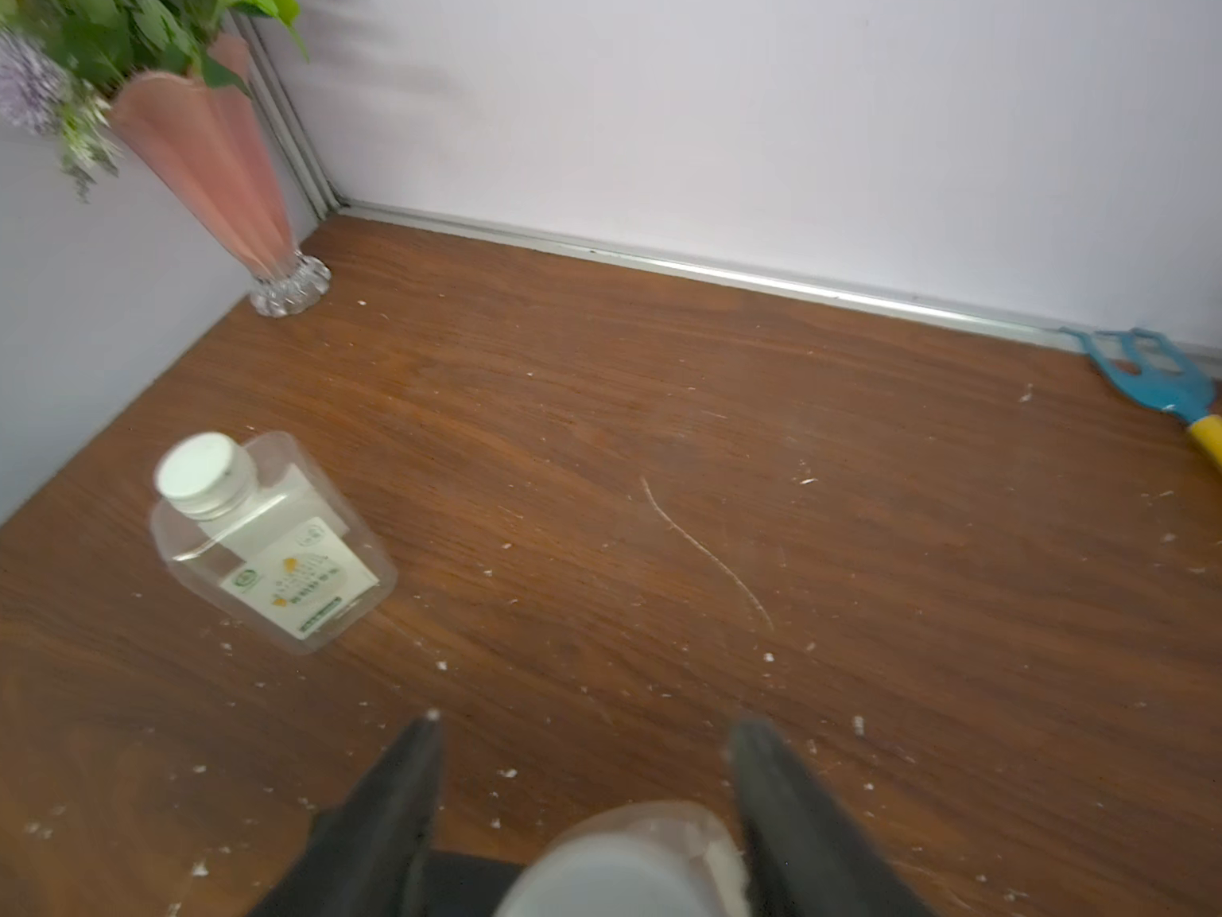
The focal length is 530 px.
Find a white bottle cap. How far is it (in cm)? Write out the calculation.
Location: (205, 474)
Opposite edges: (176, 445), (236, 506)
Span in pixels = √((236 - 176)² + (506 - 445)²) = 86 px
Physical span ≈ 4.2 cm
Distance = focal length × physical span / span in pixels = 530 × 4.2 / 86 = 25.9 cm
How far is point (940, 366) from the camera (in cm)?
48.1
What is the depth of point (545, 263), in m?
0.622
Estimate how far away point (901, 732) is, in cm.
31.6
